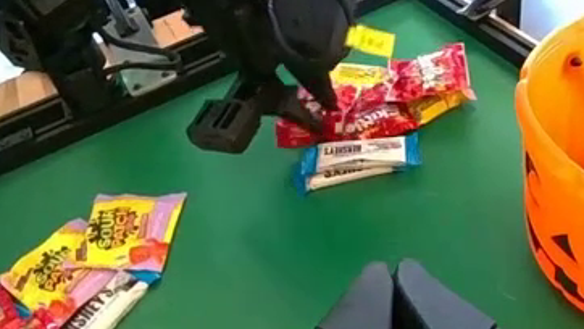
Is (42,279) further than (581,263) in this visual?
Yes

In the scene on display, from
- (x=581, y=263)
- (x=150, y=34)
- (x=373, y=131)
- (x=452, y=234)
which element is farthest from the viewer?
(x=150, y=34)

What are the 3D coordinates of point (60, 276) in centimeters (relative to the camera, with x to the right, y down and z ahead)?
(-17.7, 8.7, 41.6)

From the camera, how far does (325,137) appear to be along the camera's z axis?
0.45 meters

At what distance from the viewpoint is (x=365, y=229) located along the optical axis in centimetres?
38.7

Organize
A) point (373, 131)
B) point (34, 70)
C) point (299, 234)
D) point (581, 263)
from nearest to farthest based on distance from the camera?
point (581, 263) < point (299, 234) < point (373, 131) < point (34, 70)

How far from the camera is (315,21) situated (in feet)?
1.13

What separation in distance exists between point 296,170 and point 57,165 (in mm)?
245

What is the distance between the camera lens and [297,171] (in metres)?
0.45

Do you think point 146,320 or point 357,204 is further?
point 357,204

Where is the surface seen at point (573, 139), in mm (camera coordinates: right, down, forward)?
(187, -17, 331)

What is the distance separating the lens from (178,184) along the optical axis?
472 mm

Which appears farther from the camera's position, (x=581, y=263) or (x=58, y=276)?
(x=58, y=276)

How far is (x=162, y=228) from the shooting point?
1.411ft

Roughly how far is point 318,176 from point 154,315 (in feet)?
0.53

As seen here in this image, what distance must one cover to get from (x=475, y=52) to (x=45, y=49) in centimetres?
39.4

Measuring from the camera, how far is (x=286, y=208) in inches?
16.59

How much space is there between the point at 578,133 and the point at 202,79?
37.6 cm

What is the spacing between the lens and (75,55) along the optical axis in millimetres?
506

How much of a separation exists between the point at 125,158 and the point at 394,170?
0.26 metres

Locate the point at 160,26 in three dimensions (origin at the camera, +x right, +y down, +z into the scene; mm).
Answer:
(-162, -172, 683)

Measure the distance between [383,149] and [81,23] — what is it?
0.29 metres

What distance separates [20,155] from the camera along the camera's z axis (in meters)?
0.54
